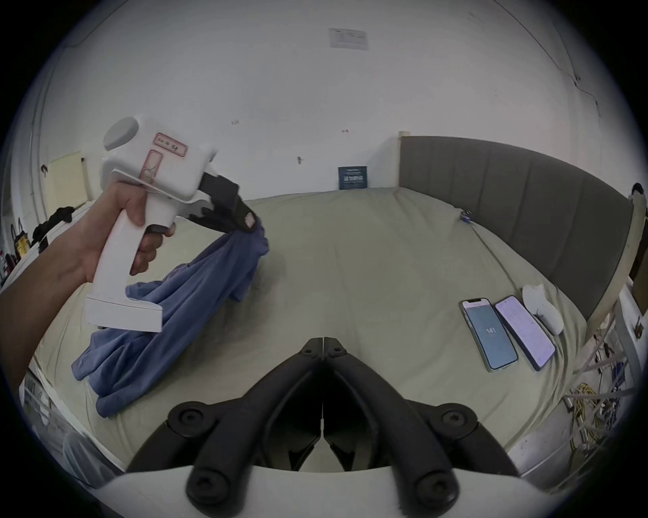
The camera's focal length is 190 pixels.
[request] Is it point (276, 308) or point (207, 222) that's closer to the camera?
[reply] point (207, 222)
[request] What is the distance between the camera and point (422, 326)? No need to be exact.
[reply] 27 cm
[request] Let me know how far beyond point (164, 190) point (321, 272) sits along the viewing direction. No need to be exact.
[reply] 28 cm
